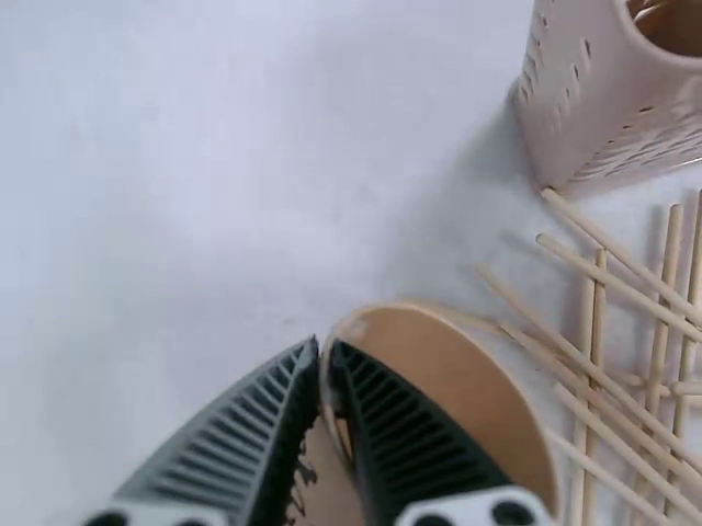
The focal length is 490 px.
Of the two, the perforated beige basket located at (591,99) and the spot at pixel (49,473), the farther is the spot at pixel (49,473).
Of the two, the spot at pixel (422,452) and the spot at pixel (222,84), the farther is the spot at pixel (222,84).
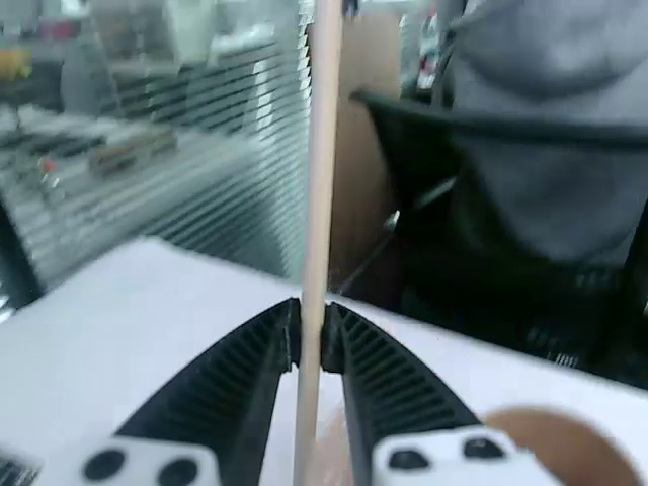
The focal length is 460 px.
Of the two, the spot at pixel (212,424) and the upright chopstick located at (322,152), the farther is the upright chopstick located at (322,152).
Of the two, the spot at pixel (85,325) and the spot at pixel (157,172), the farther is the spot at pixel (157,172).
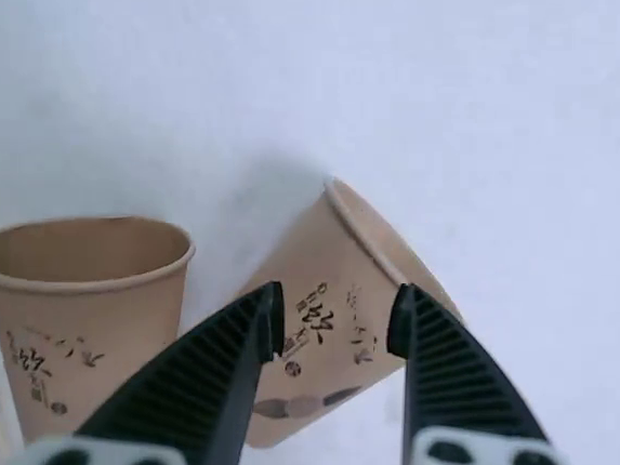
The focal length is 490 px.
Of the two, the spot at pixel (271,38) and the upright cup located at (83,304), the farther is the spot at pixel (271,38).
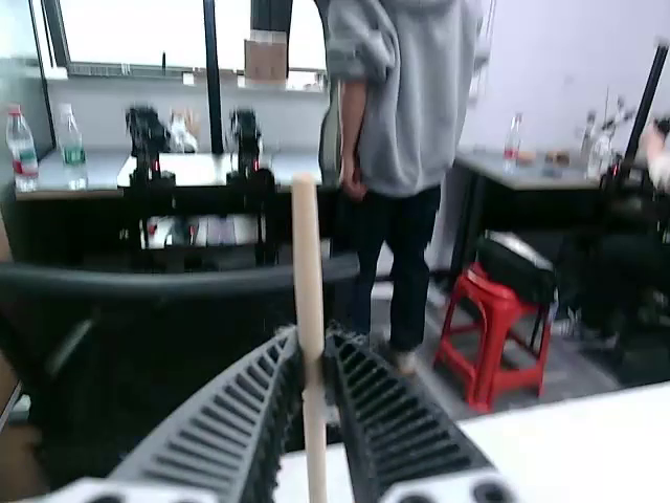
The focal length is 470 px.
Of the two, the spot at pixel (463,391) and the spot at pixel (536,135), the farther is the spot at pixel (536,135).
